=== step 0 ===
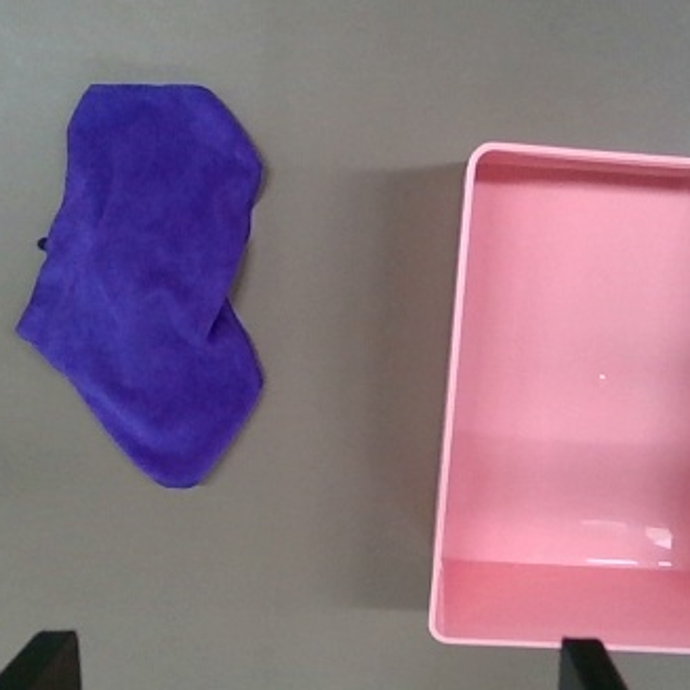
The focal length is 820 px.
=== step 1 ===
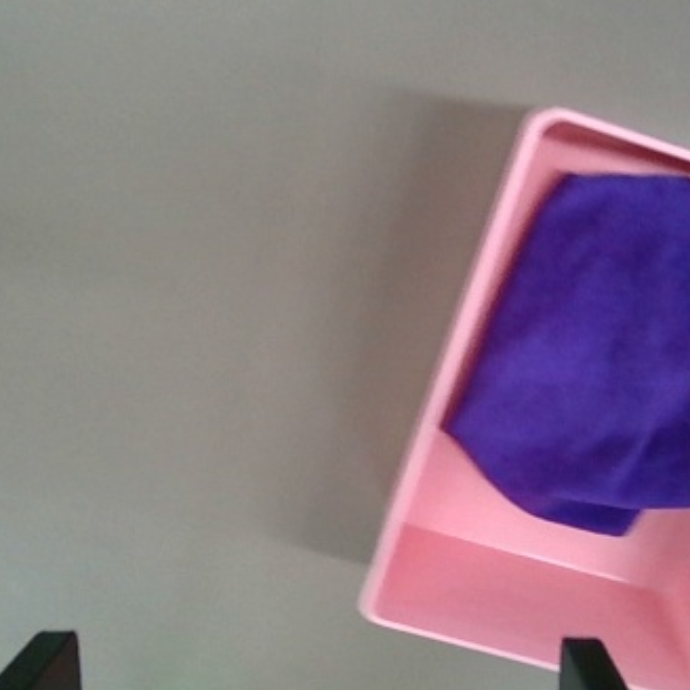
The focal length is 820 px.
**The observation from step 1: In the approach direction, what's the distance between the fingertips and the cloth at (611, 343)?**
13.8 inches

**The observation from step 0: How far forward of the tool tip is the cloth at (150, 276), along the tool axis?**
16.1 inches

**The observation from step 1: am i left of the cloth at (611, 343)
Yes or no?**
yes

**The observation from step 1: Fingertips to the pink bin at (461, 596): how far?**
15.7 inches

